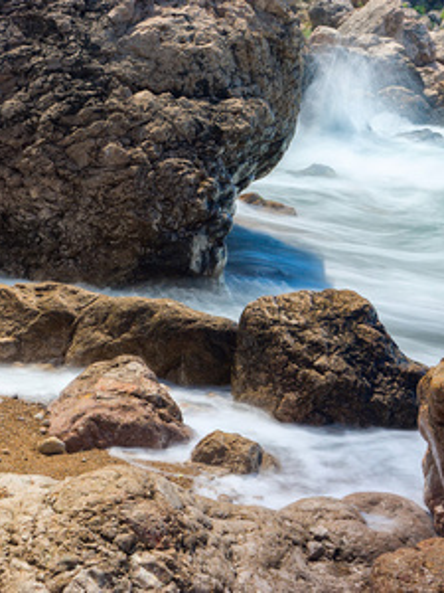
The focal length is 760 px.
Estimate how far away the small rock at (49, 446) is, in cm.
406.4
